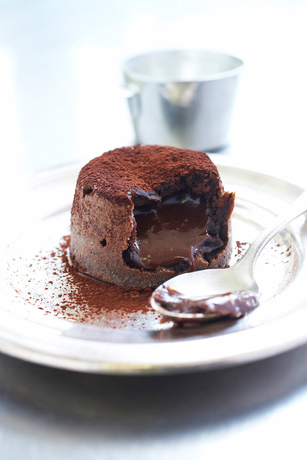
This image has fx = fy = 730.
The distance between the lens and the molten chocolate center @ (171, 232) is 312 mm.
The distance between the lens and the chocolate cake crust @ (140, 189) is 313 mm.
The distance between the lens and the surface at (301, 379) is 257 mm.
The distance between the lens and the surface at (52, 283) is 316 mm.
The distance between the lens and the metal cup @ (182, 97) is 419 mm.
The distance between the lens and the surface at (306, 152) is 465 mm.
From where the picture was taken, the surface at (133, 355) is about 244 mm away.
